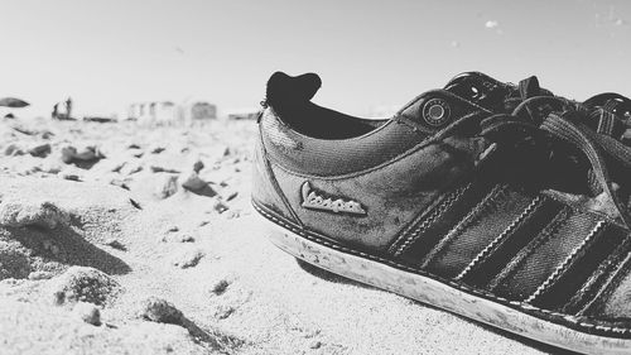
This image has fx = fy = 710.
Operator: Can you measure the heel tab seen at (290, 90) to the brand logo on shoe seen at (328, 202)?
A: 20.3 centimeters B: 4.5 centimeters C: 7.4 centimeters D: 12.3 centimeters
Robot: C
